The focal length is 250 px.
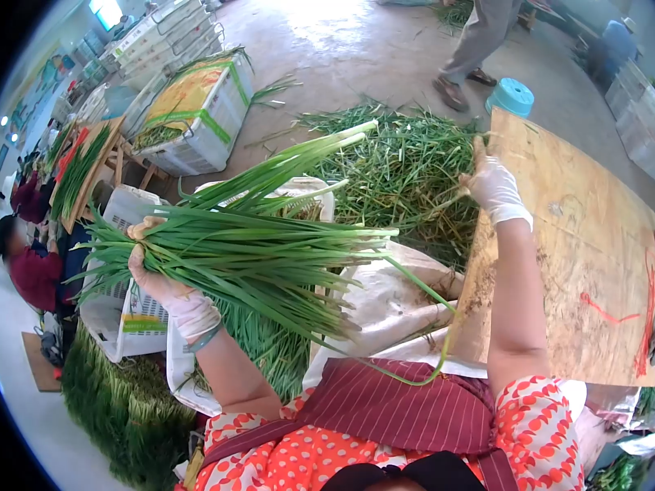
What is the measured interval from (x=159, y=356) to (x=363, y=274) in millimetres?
1175

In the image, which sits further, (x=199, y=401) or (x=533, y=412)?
(x=199, y=401)

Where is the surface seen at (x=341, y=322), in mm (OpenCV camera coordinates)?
(18, 104, 328)

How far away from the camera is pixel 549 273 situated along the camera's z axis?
13.43 inches

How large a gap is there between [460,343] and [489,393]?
0.516 ft

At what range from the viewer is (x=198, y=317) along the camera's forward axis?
279mm

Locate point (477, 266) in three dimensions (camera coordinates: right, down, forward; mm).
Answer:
(256, 37, 377)

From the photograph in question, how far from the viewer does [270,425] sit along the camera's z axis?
0.208 metres

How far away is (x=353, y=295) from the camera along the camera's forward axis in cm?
46.0

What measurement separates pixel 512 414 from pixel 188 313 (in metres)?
0.373

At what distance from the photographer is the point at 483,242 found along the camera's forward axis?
38.5 centimetres

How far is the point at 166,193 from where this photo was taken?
3.917 ft

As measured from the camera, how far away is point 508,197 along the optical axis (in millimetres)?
250

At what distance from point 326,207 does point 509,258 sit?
0.440 metres

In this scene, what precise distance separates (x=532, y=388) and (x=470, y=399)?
2.82 inches

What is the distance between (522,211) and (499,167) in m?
0.078

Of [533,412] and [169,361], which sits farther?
[169,361]

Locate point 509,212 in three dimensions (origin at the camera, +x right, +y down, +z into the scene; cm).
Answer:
(21.9, -4.1, 24.5)

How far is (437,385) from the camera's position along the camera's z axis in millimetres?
232

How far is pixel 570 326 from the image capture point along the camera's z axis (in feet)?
0.974
